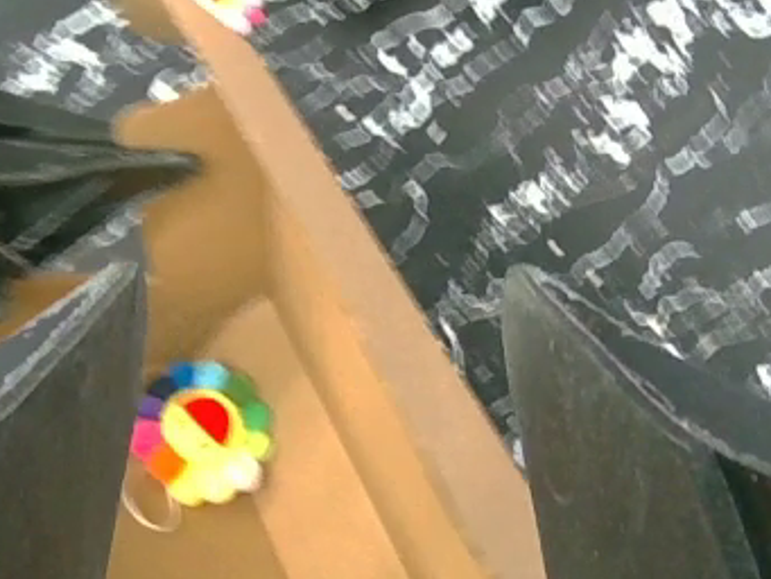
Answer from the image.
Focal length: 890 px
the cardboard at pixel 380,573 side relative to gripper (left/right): right
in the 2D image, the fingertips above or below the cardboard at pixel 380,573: above
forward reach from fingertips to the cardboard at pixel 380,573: 34 mm
